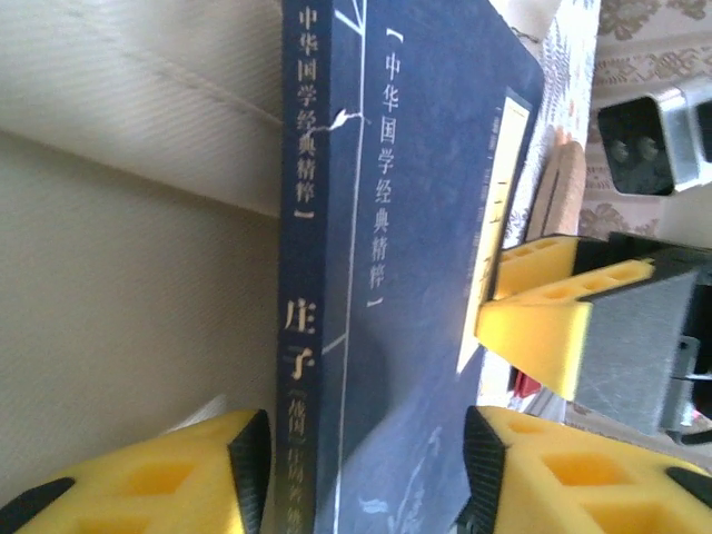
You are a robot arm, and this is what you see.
From this vantage point, how far off is the surface at 352,319? [cm] Round it.
=> about 8 cm
Distance from the surface at 243,463 to the surface at 330,221? [cm] Round it.
=> about 5 cm
How far does the surface at 304,438 sit from the surface at 679,149? [cm] Round it.
=> about 17 cm
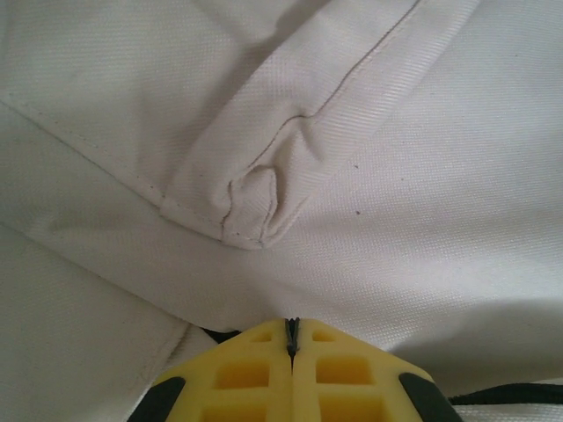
From this vantage point, how far off is the surface at 270,272? [cm] Round it.
=> about 11 cm
Distance from the surface at 270,272 to the surface at 322,378? [cm] Round it.
=> about 4 cm
How far does the surface at 278,313 sit from the surface at 344,395? [cm] Round it.
=> about 5 cm
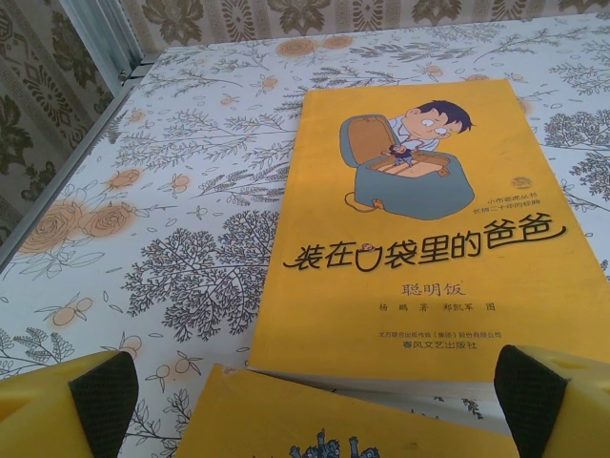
From this vantage point, how far off is the surface at 263,218? [cm] Round it.
=> about 22 cm
Distance from the surface at 291,95 to the surface at 263,218? [cm] Round it.
=> about 13 cm
How far does the surface at 519,138 sit from the surface at 193,170? [cm] Round it.
=> about 21 cm
